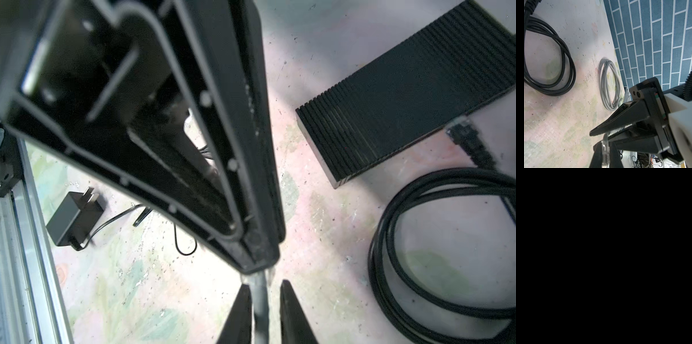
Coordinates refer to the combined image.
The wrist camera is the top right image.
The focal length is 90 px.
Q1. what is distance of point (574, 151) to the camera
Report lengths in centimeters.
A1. Roughly 18.8 cm.

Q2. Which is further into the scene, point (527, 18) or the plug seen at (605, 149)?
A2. Farther: point (527, 18)

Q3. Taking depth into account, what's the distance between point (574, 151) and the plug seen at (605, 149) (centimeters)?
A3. Approximately 15.1 cm.

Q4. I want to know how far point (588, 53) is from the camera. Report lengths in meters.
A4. Close to 0.269 m.

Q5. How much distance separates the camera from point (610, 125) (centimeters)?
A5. Somewhere near 11.1 cm.

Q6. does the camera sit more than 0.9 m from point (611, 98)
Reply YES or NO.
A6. NO

